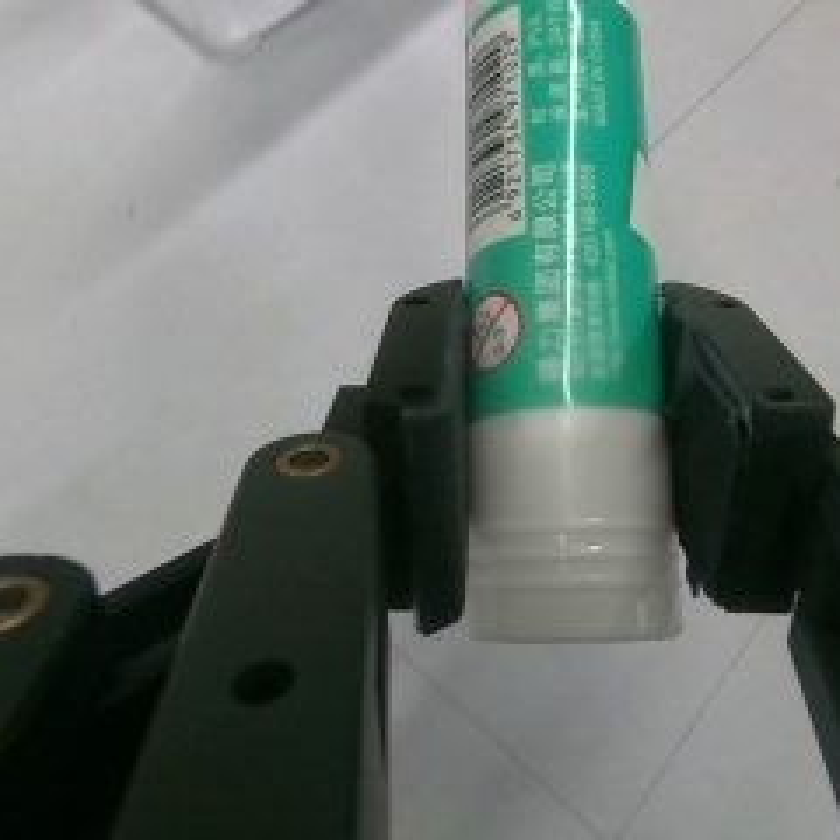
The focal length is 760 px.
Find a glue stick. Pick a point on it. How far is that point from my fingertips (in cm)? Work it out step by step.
Where the fingertips would meet: at (544, 387), depth ≈ 10.8 cm
Glue stick: at (575, 582), depth ≈ 8.9 cm
Forward = object depth - fingertip depth = 8.9 - 10.8 = -1.9 cm
Right of the fingertips ≈ 0.3 cm
Down from the fingertips ≈ 2.4 cm
Total distance = sqrt(forward^2 + right^2 + down^2) = sqrt((-1.9)^2 + 0.3^2 + 2.4^2) = 3.1 cm
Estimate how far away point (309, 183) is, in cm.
18.1
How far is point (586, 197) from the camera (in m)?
0.100
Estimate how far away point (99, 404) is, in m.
0.155
